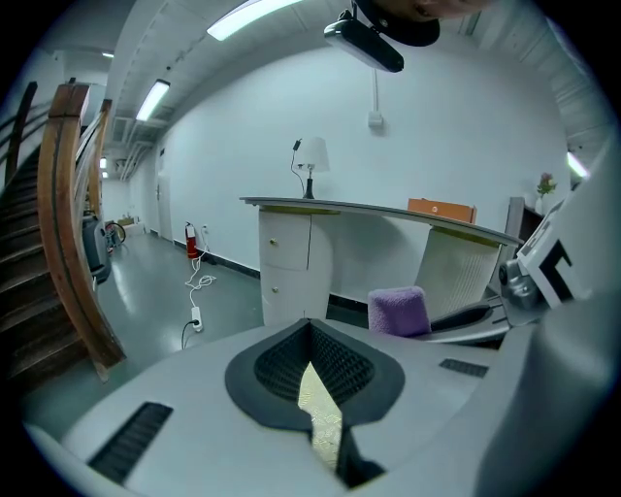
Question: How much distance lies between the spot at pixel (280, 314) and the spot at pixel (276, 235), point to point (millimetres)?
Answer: Just about 382mm.

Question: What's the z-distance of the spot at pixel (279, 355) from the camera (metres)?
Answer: Somewhere near 0.068m.

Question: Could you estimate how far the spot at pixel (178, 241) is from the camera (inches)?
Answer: Depth: 74.9in.

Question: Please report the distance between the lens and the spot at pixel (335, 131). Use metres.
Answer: Looks like 0.765m.

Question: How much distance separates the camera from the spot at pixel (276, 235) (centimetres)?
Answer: Approximately 54.1cm.

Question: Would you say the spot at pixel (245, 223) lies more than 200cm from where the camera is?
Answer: No

